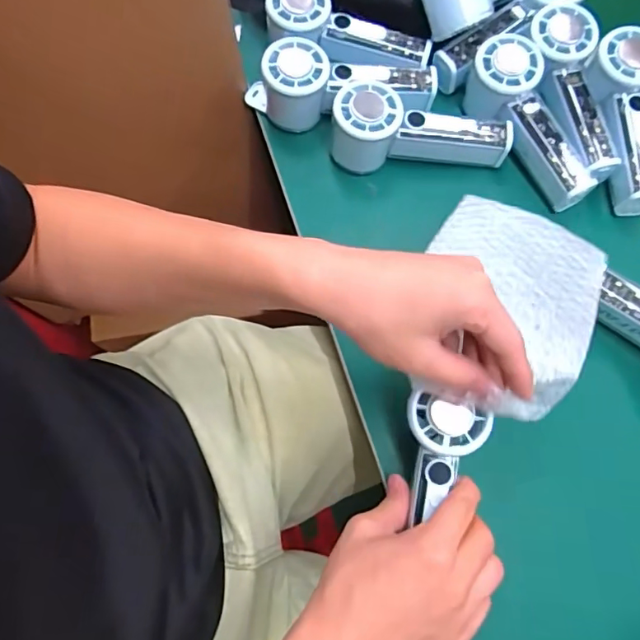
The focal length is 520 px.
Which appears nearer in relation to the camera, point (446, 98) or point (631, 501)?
point (631, 501)

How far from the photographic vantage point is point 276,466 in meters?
0.464

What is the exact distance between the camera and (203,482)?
1.345ft

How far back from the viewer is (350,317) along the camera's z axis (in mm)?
286

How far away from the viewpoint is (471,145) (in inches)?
17.48

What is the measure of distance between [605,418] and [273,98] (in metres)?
0.391

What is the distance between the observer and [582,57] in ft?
1.454

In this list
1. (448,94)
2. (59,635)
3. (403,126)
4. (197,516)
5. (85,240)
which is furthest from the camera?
(448,94)

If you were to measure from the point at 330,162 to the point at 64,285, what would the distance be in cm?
26.3

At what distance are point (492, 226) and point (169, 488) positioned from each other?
0.313 meters

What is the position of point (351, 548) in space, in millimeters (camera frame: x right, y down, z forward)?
(19, 141, 320)

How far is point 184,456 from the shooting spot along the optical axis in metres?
0.406

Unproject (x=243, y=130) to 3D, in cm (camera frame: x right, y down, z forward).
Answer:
(-7.9, -19.6, 54.1)

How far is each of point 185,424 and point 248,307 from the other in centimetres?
15.0

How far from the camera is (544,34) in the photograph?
443 millimetres

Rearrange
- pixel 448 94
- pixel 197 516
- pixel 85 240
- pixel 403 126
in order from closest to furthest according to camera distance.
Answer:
pixel 85 240, pixel 197 516, pixel 403 126, pixel 448 94

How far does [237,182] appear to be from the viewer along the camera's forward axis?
591mm

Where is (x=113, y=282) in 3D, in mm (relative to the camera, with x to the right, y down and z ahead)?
(-134, -25, 340)

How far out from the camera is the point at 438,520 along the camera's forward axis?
319mm

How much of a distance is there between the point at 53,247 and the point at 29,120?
19.0 cm

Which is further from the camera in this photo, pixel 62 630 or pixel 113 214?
pixel 113 214

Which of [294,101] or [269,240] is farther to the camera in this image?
[294,101]

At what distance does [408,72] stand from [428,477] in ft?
1.142
